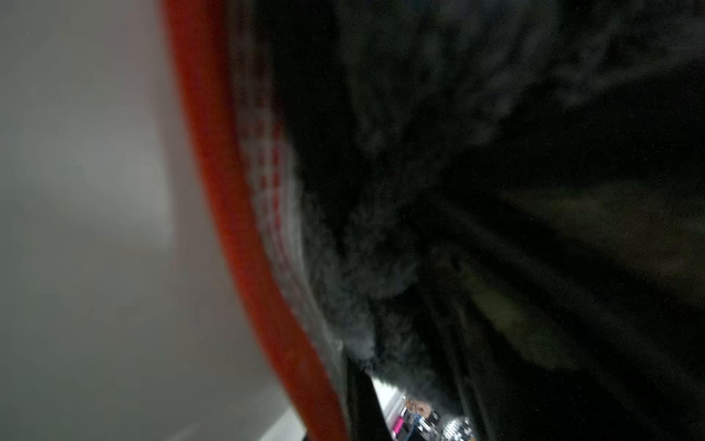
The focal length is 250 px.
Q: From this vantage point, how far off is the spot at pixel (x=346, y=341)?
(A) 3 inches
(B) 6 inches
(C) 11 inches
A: A
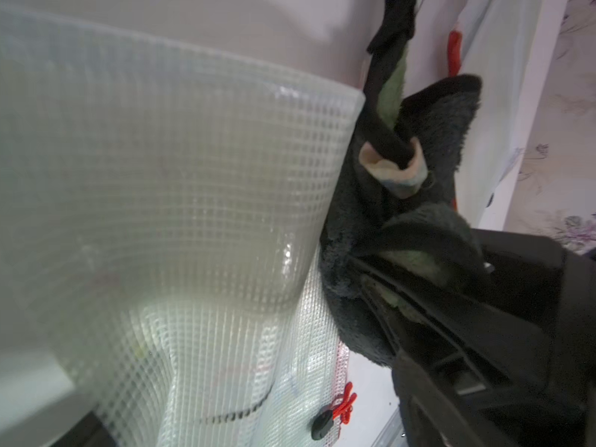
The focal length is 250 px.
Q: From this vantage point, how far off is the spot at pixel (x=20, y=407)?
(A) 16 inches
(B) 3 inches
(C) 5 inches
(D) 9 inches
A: B
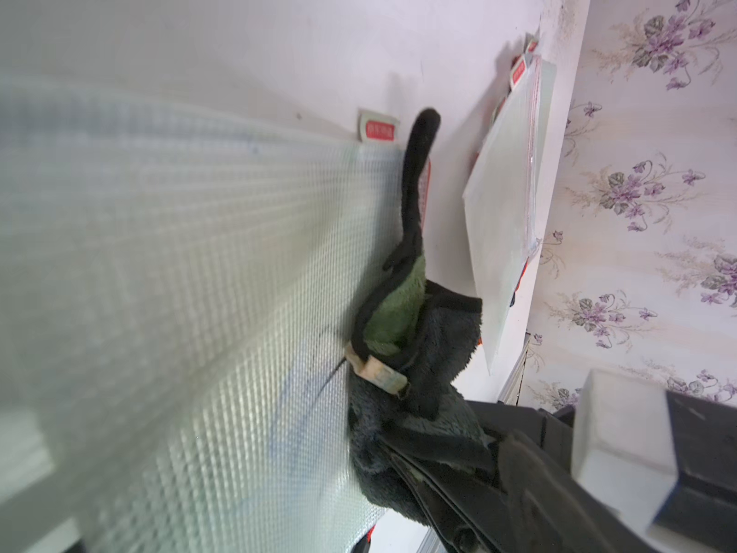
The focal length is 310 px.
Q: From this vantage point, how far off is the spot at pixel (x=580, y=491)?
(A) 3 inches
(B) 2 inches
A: A
